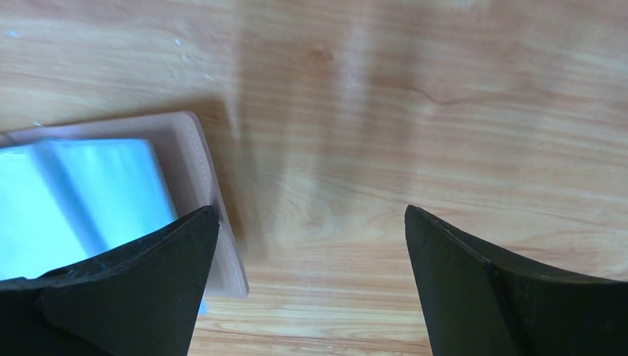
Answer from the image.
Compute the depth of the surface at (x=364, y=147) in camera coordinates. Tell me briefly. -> The surface at (x=364, y=147) sits about 16.2 centimeters away.
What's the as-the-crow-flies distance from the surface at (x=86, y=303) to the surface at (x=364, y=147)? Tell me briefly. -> Estimated: 12.9 centimeters.
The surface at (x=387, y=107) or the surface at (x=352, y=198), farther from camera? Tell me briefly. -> I'd go with the surface at (x=352, y=198).
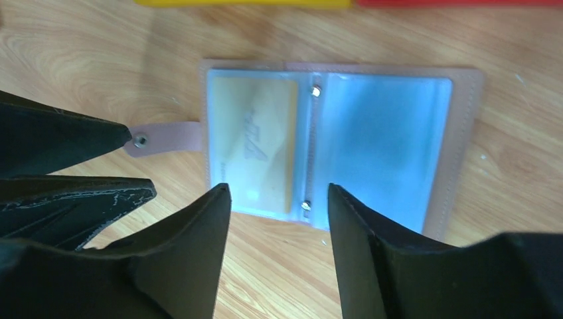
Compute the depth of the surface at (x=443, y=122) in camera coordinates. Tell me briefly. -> The surface at (x=443, y=122) sits about 14.4 centimeters away.
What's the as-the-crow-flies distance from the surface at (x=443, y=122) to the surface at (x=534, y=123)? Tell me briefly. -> Estimated: 4.0 centimeters.
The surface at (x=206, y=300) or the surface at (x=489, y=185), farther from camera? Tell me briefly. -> I'd go with the surface at (x=489, y=185).
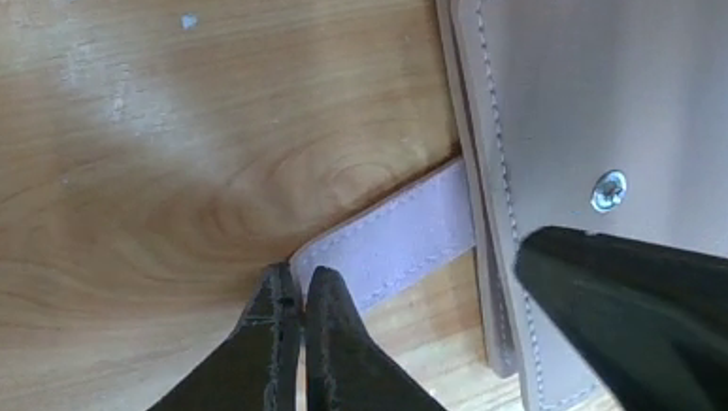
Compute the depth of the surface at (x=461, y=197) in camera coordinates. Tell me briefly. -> The surface at (x=461, y=197) sits about 16.8 centimeters away.
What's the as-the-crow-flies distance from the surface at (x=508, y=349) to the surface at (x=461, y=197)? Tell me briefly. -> Estimated: 4.0 centimeters.
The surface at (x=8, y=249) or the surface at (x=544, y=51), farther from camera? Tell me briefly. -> I'd go with the surface at (x=544, y=51).
